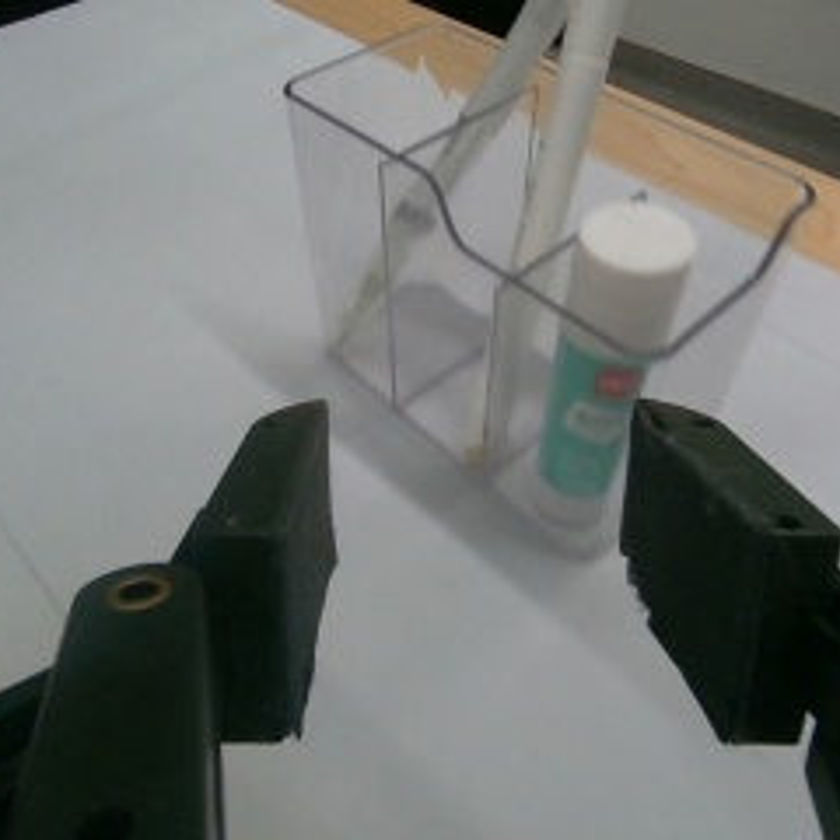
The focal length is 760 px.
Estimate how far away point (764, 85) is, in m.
1.565
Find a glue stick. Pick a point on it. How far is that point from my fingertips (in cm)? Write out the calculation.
Where the fingertips would meet: at (471, 463), depth ≈ 11.2 cm
Glue stick: at (638, 239), depth ≈ 18.8 cm
Forward = object depth − fingertip depth = 18.8 − 11.2 = 7.6 cm
Right of the fingertips ≈ 4.7 cm
Down from the fingertips ≈ -5.1 cm
Straight-line distance = √(forward² + right² + down²) = √(7.6² + 4.7² + (-5.1)²) = 10.3 cm
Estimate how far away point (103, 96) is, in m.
0.414
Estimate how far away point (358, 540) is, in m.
0.231
